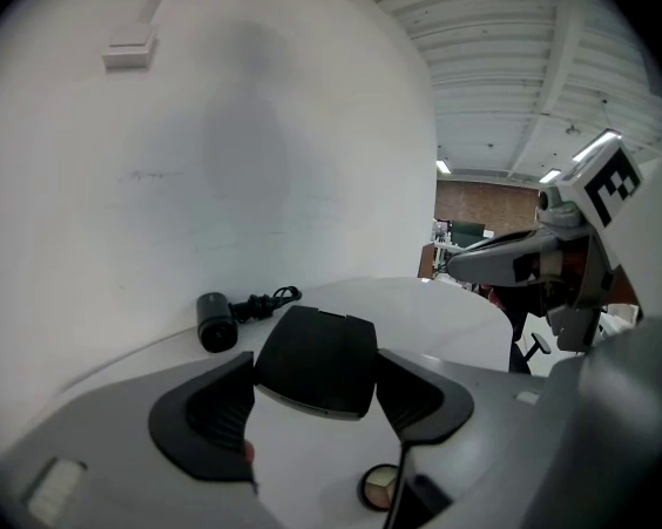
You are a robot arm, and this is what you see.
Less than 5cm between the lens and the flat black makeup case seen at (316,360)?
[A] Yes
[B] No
B
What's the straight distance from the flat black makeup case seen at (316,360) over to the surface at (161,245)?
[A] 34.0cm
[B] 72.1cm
A
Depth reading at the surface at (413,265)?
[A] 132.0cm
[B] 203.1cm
A
